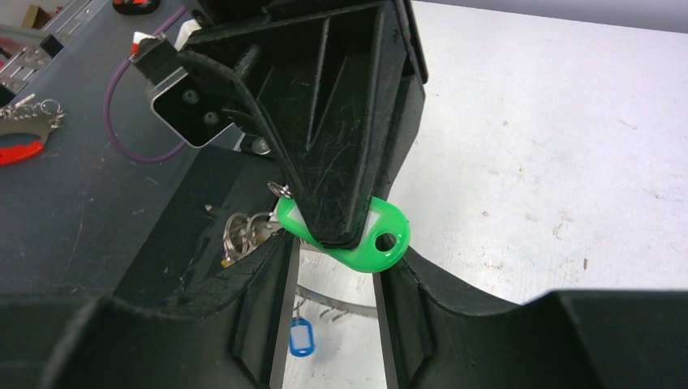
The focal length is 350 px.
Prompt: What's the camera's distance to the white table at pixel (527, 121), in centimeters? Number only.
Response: 45.5

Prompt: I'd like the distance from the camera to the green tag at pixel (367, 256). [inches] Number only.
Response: 3.9

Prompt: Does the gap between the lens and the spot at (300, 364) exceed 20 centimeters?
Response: Yep.

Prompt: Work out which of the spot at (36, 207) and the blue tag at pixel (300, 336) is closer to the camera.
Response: blue tag at pixel (300, 336)

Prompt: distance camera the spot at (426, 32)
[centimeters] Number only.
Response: 55.3

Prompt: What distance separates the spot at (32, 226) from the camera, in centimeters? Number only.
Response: 45.1

